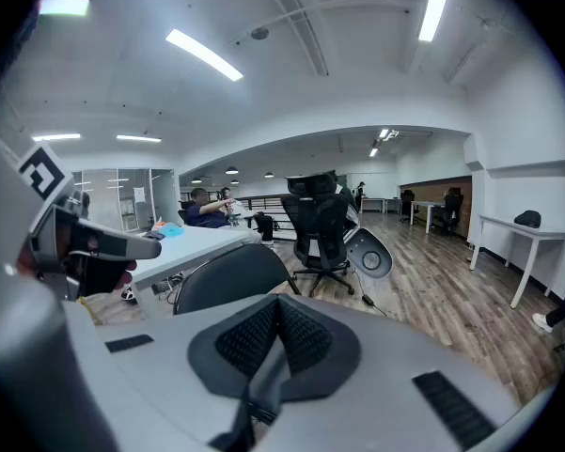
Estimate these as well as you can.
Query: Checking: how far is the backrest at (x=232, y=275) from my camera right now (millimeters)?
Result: Close to 406 millimeters.
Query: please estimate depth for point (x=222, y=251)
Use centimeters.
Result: Depth: 64.7 centimeters.
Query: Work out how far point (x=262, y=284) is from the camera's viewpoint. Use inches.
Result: The camera is 18.8 inches from point (x=262, y=284).
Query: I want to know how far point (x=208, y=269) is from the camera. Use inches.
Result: Point (x=208, y=269) sits about 14.1 inches away.
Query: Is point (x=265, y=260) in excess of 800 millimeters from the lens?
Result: nope
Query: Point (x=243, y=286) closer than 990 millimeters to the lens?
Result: yep
